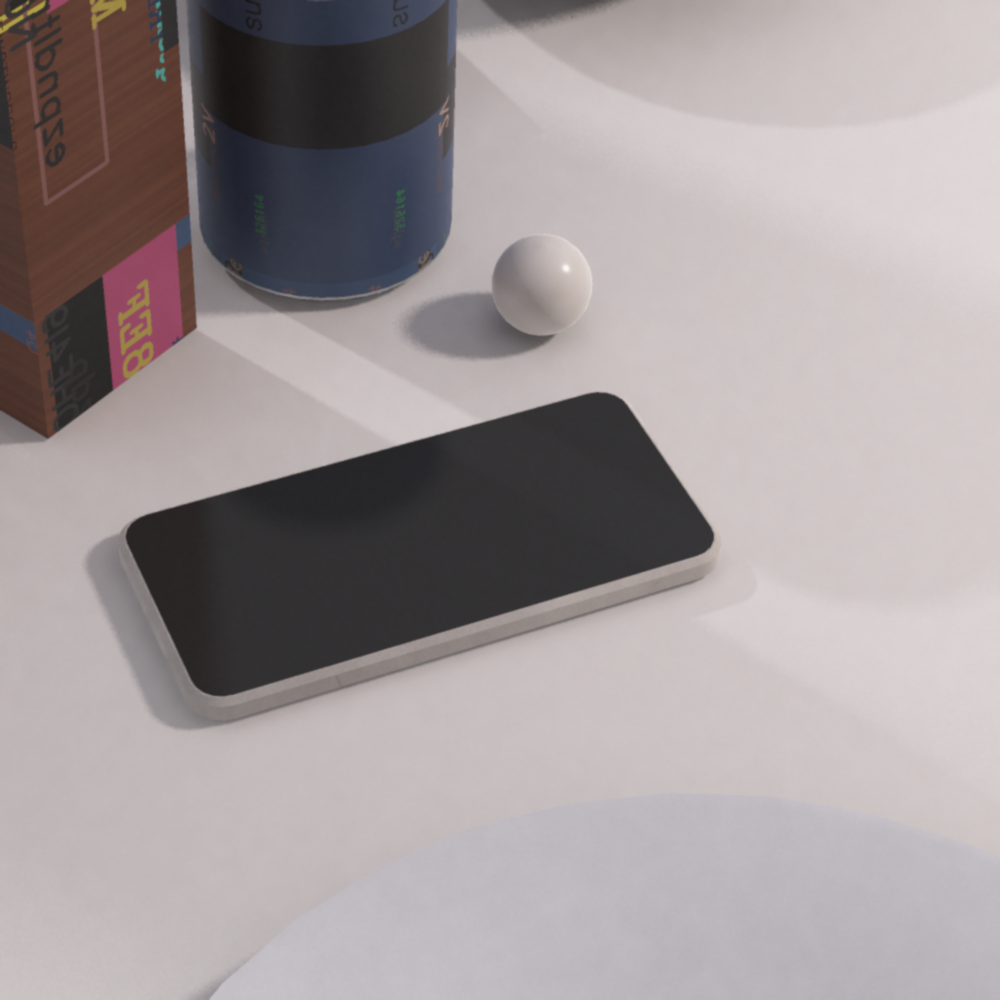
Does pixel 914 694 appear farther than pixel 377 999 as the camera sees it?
Yes

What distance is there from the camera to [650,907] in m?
0.597

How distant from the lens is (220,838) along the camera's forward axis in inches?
24.54

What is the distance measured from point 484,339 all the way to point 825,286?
103mm

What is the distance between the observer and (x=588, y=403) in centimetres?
72.3

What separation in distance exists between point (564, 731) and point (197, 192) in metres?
0.234

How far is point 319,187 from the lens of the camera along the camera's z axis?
72.8cm

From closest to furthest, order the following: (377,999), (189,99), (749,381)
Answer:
(377,999)
(749,381)
(189,99)

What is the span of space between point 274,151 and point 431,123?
1.76 inches

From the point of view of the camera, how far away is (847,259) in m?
0.783

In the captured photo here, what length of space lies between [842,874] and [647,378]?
18.8 cm

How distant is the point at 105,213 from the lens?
691 mm

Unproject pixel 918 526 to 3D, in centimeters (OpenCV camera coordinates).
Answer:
(11.1, 0.7, 70.5)

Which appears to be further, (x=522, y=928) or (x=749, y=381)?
(x=749, y=381)

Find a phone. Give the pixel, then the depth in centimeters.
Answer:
(413, 553), 68.0 centimeters

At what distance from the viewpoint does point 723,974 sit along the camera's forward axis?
590 mm

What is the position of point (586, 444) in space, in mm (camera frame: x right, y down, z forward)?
(23, -15, 711)

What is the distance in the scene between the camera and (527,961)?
1.928ft
